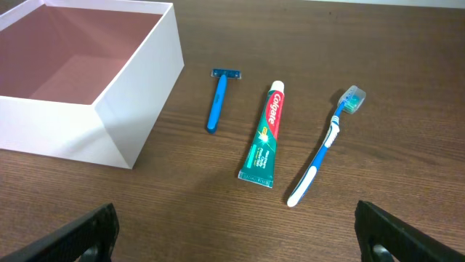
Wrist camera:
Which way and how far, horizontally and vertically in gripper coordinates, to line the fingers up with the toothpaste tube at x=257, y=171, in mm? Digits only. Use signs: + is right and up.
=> 26, -64
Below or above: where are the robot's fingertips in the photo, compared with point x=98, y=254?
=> above
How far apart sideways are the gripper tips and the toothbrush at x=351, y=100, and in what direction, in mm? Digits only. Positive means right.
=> 150
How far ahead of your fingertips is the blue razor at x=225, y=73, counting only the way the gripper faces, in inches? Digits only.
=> 10.6
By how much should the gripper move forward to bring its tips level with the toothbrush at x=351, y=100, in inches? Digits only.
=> 8.3
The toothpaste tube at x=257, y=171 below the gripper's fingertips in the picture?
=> no
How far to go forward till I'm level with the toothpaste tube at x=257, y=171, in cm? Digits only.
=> 12.5
